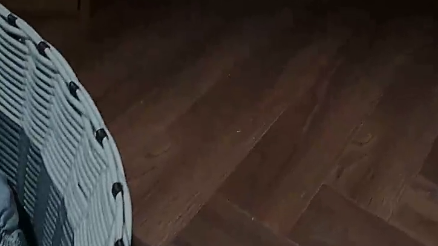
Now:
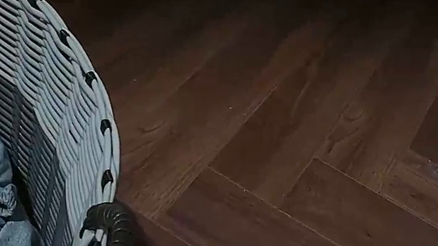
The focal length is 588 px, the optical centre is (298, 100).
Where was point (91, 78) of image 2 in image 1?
[101, 134]
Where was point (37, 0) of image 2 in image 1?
[45, 47]
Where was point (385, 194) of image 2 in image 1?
[393, 223]
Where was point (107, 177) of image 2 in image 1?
out of view
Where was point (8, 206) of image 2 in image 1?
out of view
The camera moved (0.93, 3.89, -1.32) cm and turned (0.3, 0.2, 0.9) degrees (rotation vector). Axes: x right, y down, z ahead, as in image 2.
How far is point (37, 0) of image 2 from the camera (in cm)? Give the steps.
Match in image 1: (45, 47)
Lens distortion: too large to triangulate
Depth by eye ≈ 40.3 cm
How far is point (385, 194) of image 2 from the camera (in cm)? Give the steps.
Match in image 1: (393, 223)
Lens distortion: small
Corrected for the turn = (393, 223) rotated by (-0.3, -0.2, -0.9) degrees = (393, 225)
Disparity in y = 225 - 194 = 31 px
Pixels from centre = 225 - 100 = 125 px
Depth = (focal length × move down - pixels from centre × move ahead) / disparity = (588 × 3.89 - 125 × (-1.32)) / 31 = (2287.32 - (-165)) / 31 = 2452.32 / 31 = 79.1 cm
